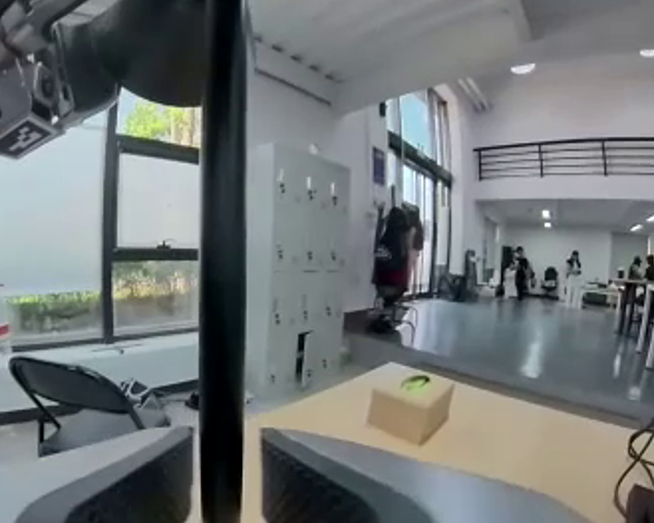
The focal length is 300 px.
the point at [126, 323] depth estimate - 191 cm
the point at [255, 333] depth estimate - 210 cm
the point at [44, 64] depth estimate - 15 cm
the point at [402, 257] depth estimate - 307 cm
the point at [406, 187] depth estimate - 504 cm
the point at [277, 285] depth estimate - 205 cm
